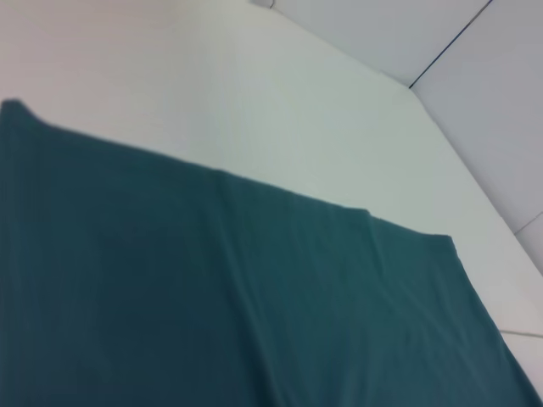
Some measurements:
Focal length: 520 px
Prompt: How far away does the spot at pixel 238,97 sit from the point where this was shot? Use centimeters.
Response: about 58.7 cm

Prompt: How far is the spot at pixel 358,154 away from the spot at pixel 403,196? Use centimeters.
Response: about 8.1 cm

Prompt: Which lies at a shorter distance from the camera: the spot at pixel 95,244 or the spot at pixel 154,141?
Response: the spot at pixel 95,244

